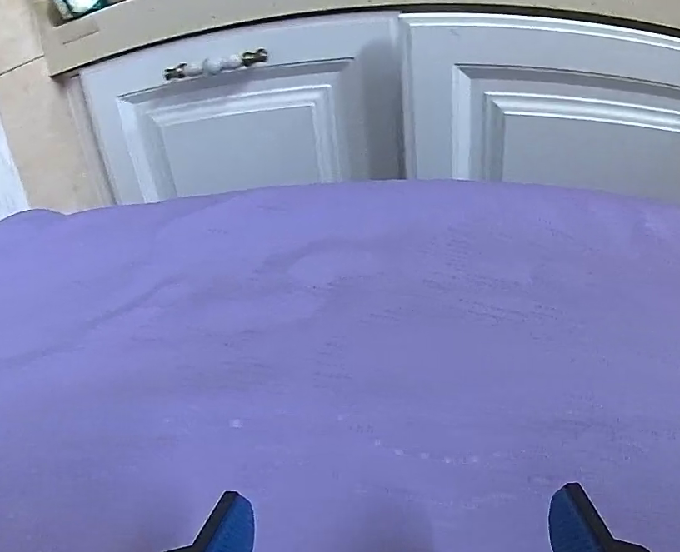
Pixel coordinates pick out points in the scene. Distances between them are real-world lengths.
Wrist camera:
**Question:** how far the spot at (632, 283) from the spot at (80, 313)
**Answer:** 29.0 cm

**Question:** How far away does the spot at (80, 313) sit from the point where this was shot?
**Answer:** 25.7 cm

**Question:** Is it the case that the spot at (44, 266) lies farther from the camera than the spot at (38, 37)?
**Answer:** No

